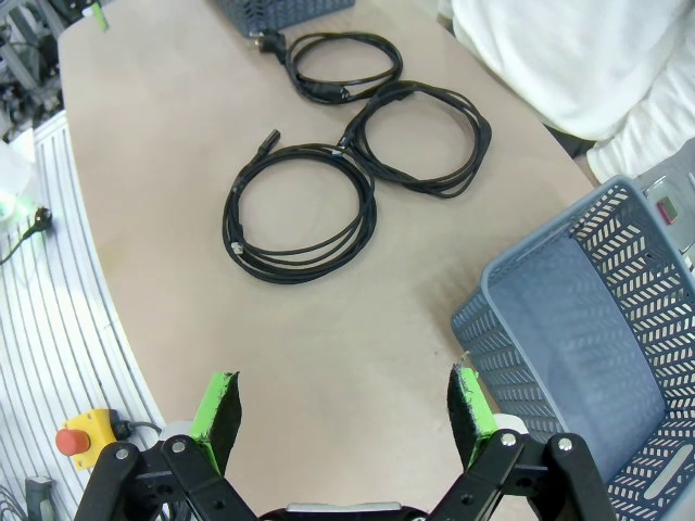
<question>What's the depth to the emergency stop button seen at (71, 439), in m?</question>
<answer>0.376 m</answer>
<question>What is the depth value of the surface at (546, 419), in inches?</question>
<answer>10.6 in</answer>
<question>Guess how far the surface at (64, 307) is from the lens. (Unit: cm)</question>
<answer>52.6 cm</answer>
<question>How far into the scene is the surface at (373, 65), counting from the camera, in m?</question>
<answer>0.505 m</answer>
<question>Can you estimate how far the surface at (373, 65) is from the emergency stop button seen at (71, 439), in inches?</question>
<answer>25.6 in</answer>
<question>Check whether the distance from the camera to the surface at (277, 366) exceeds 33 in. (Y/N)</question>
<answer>N</answer>
